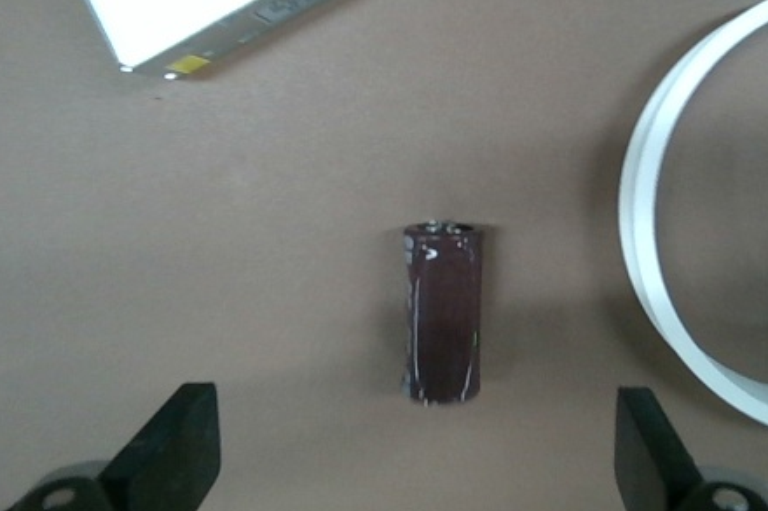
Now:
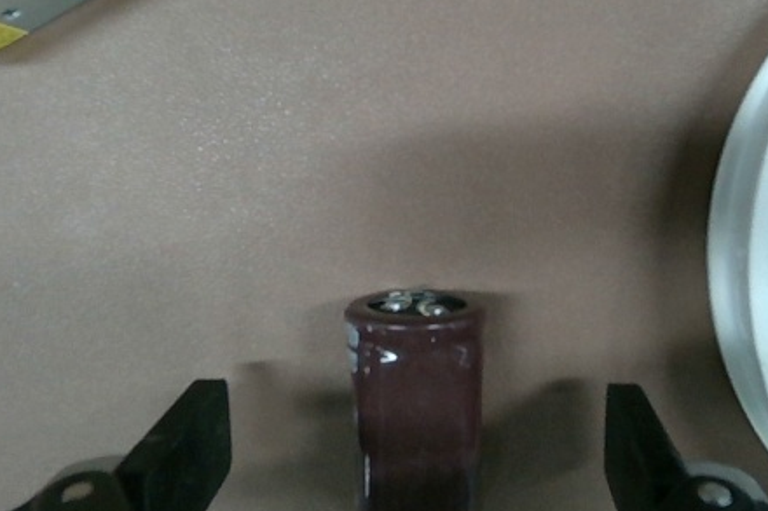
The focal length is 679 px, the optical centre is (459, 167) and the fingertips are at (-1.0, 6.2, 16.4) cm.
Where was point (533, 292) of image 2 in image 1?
[513, 225]
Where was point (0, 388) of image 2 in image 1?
[189, 275]
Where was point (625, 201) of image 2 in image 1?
[570, 172]
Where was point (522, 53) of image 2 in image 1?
[510, 80]
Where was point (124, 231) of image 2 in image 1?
[266, 183]
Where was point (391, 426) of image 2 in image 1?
[430, 293]
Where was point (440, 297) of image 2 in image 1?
[458, 225]
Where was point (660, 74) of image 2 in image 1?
[594, 94]
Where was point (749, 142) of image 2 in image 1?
[640, 139]
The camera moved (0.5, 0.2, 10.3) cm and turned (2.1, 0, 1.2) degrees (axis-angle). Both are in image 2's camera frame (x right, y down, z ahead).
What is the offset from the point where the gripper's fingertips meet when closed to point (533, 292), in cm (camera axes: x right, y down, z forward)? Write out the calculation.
Same point in image 1: (513, 225)
Lens distortion: small
Corrected for the turn = (513, 225) rotated by (-2.1, 0, -1.2) degrees = (515, 249)
Shift in y = 249 - 292 = -43 px
Pixels from centre = 249 - 167 = 82 px
Depth = (focal length × move down - pixels from centre × move ahead) / shift = (679 × 0.2 - 82 × 10.3) / (-43) = (135.8 - 844.6) / (-43) = -708.8 / (-43) = 16.5 cm
Right of the camera = (x - centre x) × depth / focal length = (533 - 459) × 16.5 / 679 = 1.8 cm
Down from the camera = (y - centre y) × depth / focal length = (292 - 167) × 16.5 / 679 = 3.0 cm
Offset = (right, down, depth) - fingertips = (1.8, 3.0, 16.5) - (-1.0, 6.2, 16.4) = (2.8, -3.2, 0.1) cm
Would the fingertips close on that exact spot? no
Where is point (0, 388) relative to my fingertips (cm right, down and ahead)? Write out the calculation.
Same point in image 1: (189, 275)
Lens distortion: small
Corrected for the turn = (189, 275) rotated by (-2.1, 0, -1.2) degrees = (190, 306)
Shift in x = 190 - 0 = 190 px
Pixels from centre = 190 - 459 = -269 px
Depth = (focal length × move right - pixels from centre × move ahead) / shift = (679 × 0.5 - (-269) × 10.3) / 190 = (339.5 - (-2770.7)) / 190 = 3110.2 / 190 = 16.4 cm
Right of the camera = (x - centre x) × depth / focal length = (0 - 459) × 16.4 / 679 = -11.1 cm
Down from the camera = (y - centre y) × depth / focal length = (388 - 167) × 16.4 / 679 = 5.3 cm
Offset = (right, down, depth) - fingertips = (-11.1, 5.3, 16.4) - (-1.0, 6.2, 16.4) = (-10.1, -0.9, 0.0) cm
Would the fingertips close on that exact spot? no
